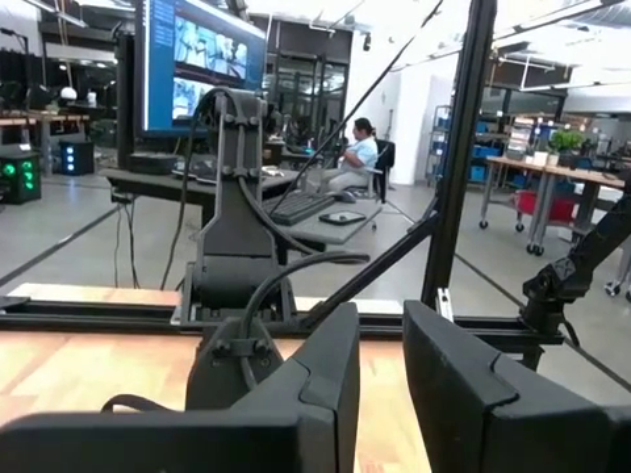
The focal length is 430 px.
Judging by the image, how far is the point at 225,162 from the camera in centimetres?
38.0

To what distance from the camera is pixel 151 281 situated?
8.825ft

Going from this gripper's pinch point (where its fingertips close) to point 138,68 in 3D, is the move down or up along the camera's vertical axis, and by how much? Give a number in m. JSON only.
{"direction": "up", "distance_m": 0.473}

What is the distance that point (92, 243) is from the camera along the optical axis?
3.380 metres

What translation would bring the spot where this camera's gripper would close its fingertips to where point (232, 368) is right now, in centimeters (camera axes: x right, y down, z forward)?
(-6.3, 5.5, 13.5)

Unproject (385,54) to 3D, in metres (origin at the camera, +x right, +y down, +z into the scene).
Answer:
(0.921, -2.375, 5.515)

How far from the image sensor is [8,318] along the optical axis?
0.662 metres

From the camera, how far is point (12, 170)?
4109mm

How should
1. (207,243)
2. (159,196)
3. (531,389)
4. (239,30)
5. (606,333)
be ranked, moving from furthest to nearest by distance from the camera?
(606,333) → (239,30) → (159,196) → (207,243) → (531,389)

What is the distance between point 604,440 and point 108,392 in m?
0.613

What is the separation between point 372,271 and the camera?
0.710 metres

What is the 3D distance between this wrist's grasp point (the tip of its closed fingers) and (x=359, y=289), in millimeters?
617

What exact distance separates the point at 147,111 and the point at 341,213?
0.634m

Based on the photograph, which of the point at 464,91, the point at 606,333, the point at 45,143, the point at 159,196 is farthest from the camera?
the point at 45,143

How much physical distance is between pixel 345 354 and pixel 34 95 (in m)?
6.149

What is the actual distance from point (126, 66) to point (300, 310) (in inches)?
37.57

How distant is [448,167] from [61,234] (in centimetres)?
364.9

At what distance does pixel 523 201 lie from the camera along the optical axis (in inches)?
188.85

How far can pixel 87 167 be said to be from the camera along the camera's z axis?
5.519 metres

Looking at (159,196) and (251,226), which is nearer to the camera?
(251,226)

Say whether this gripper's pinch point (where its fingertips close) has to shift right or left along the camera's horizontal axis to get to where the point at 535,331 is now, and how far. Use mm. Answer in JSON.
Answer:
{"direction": "right", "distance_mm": 405}

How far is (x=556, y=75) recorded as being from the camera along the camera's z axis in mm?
5303

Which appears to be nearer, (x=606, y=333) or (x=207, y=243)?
(x=207, y=243)

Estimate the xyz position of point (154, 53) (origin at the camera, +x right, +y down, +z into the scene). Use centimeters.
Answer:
(-43.6, -49.9, 117.8)

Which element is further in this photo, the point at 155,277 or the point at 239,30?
the point at 155,277

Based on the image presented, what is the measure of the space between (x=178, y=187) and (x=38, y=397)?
759 mm

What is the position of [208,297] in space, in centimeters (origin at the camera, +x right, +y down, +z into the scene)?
(-7.7, 4.4, 31.3)
